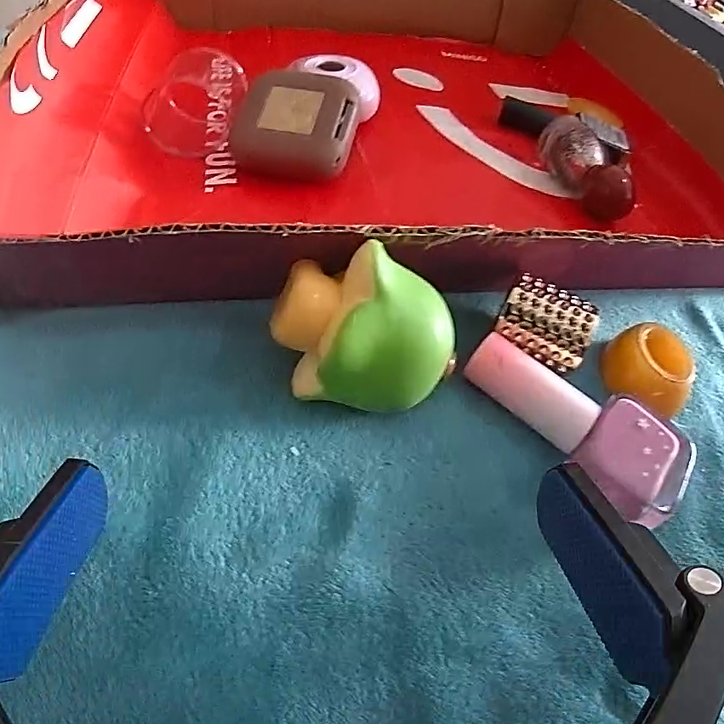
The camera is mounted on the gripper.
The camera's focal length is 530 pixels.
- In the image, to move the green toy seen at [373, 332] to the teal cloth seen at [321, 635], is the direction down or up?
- Down
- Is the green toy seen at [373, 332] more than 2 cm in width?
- Yep
